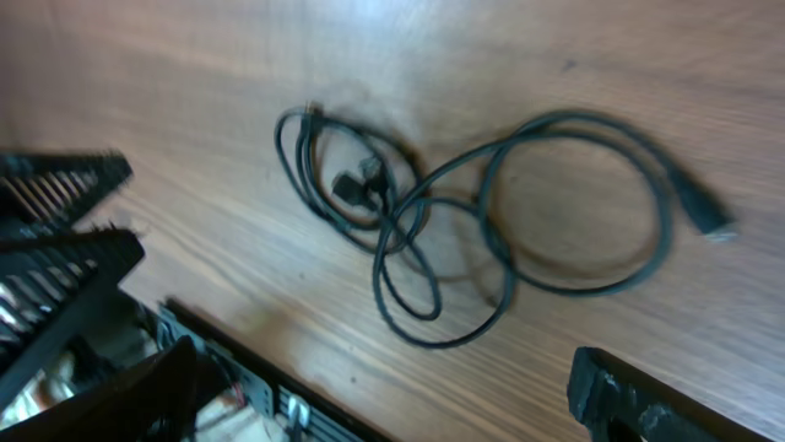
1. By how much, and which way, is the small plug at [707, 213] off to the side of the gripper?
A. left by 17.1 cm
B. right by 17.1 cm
B.
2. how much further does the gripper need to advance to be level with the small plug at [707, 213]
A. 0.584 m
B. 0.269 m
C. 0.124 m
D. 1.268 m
C.
